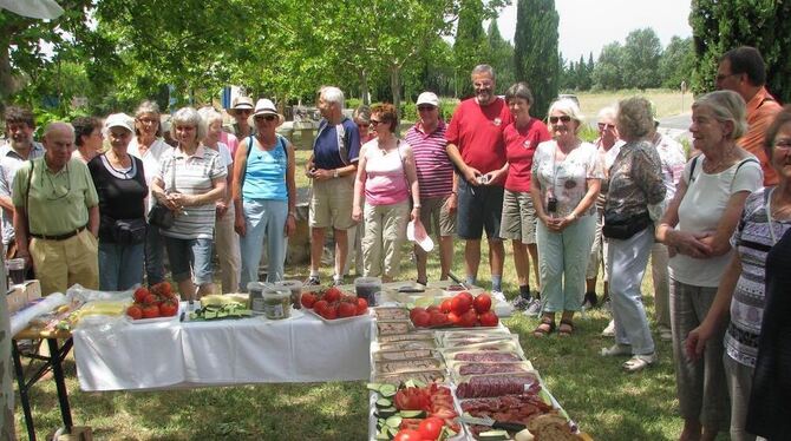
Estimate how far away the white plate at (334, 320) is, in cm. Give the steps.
Endpoints: (302, 310), (372, 312)
Actual span ≈ 34.2 cm
Span in pixels = sqrt((372 - 302)^2 + (312 - 310)^2) = 70 px
Focal length ≈ 710 px
Distance from the camera = focal length * actual span / span in pixels = 710 * 34.2 / 70 = 346.9 cm
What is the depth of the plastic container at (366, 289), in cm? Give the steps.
Endpoints: (369, 277), (369, 306)
Actual span ≈ 15.7 cm
Span in pixels = 306 - 277 = 29 px
Distance from the camera = focal length * actual span / span in pixels = 710 * 15.7 / 29 = 384.4 cm
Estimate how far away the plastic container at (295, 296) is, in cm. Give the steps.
Endpoints: (281, 280), (300, 308)
Actual span ≈ 17.4 cm
Span in pixels = sqrt((300 - 281)^2 + (308 - 280)^2) = 34 px
Distance from the camera = focal length * actual span / span in pixels = 710 * 17.4 / 34 = 363.4 cm
